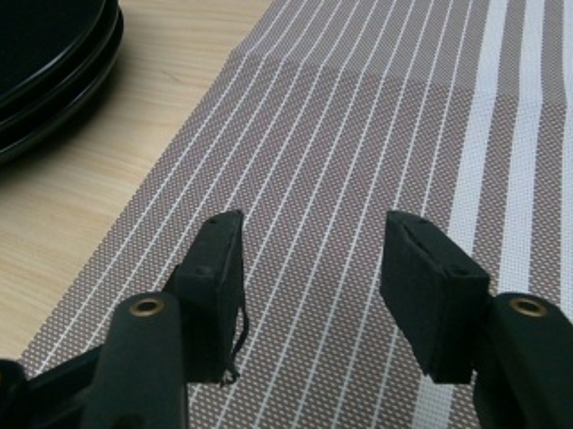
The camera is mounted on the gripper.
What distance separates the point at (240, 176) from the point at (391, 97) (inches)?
The distance is about 3.9 inches.

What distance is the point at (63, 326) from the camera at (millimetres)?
164 millimetres.

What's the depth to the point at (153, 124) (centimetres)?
Roughly 23.0 centimetres.

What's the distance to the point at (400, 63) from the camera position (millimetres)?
Maybe 242 millimetres.

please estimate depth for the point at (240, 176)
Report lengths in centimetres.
20.2 centimetres or so.

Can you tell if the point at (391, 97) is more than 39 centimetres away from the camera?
no

